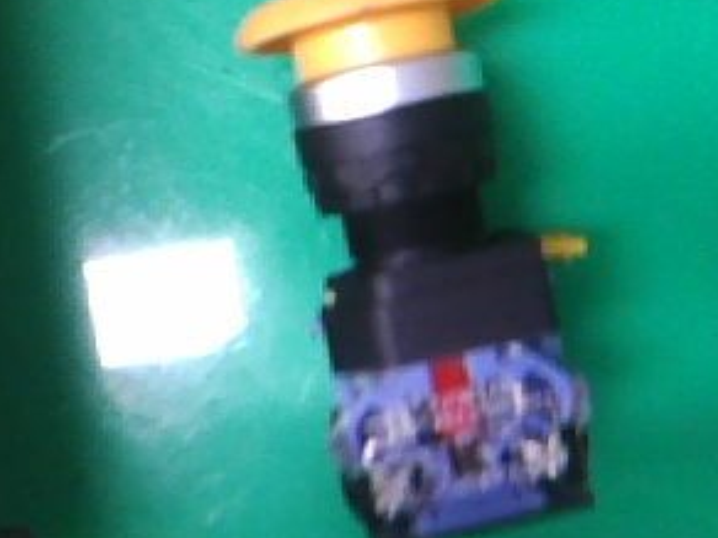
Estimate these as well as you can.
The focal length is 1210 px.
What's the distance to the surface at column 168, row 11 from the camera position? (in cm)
About 20.5 cm
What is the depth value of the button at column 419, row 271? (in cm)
About 17.4 cm
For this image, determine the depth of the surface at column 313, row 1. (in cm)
About 17.0 cm
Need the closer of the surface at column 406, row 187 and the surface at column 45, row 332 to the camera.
The surface at column 406, row 187
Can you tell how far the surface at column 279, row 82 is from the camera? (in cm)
About 20.4 cm
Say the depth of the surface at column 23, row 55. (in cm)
About 20.2 cm
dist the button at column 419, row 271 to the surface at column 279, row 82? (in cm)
About 4.9 cm
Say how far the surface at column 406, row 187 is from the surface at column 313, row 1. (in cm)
About 2.9 cm
